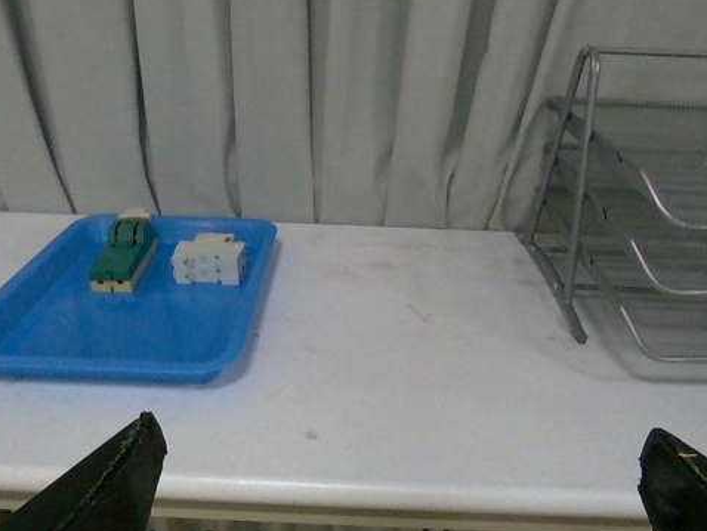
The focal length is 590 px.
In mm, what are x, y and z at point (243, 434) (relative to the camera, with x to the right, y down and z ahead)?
(-88, 135, 463)

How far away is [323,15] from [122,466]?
691mm

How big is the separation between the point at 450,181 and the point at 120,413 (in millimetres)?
506

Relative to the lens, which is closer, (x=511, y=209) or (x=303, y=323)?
(x=303, y=323)

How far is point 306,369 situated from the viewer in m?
0.541

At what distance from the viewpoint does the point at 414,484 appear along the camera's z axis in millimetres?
421

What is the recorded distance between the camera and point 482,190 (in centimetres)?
78.3

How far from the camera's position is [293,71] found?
71.4 centimetres

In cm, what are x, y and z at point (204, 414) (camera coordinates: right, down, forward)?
(-12.3, 12.4, 48.1)

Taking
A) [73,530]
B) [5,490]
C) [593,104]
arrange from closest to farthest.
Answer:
[73,530] < [5,490] < [593,104]

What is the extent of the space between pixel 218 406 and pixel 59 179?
48.5 cm

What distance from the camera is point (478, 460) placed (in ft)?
1.472

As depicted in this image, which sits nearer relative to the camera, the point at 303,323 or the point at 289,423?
the point at 289,423

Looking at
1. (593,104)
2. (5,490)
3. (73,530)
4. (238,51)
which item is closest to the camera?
(73,530)

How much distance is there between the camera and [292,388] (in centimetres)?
51.6

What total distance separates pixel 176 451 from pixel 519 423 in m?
0.278

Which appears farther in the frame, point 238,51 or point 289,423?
point 238,51

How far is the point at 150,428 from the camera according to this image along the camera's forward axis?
9.3 cm

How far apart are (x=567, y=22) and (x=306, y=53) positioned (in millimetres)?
296

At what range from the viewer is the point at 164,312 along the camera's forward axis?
615 millimetres

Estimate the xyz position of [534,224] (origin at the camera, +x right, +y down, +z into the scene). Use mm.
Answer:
(228, -51, 751)

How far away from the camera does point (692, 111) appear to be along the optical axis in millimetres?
671

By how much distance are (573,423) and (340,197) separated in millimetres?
437
